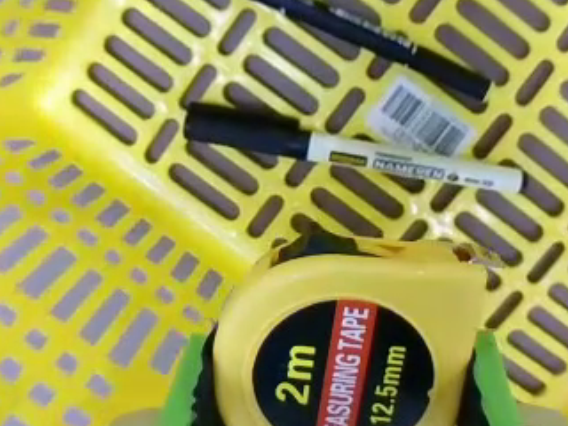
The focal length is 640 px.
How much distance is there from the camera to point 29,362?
0.564 feet

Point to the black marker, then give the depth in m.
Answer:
(336, 23), 0.236 m

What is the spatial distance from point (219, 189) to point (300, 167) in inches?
1.40

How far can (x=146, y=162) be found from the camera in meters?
0.270

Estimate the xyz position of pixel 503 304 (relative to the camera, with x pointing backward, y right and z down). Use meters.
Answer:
(-0.267, 0.094, 0.041)

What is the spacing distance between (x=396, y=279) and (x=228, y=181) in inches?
5.81

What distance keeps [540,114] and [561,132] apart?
0.012 meters

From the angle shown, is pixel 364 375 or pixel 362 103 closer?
pixel 364 375

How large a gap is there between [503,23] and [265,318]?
0.551 feet

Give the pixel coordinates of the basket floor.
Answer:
(528, 23)

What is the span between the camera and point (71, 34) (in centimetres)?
25.3

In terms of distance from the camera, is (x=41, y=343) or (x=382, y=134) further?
(x=382, y=134)

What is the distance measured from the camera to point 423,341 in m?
0.132

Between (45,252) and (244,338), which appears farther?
(45,252)

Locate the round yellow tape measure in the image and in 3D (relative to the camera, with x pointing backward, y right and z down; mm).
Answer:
(343,371), at (-132, 12, 33)

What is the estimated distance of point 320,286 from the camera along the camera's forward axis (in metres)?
0.129

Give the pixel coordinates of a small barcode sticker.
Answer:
(412, 123)

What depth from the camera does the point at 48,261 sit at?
0.209 metres

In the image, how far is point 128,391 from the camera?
0.612ft

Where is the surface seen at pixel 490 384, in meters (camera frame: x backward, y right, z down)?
(-0.125, 0.042, 0.036)

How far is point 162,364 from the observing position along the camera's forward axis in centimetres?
20.5
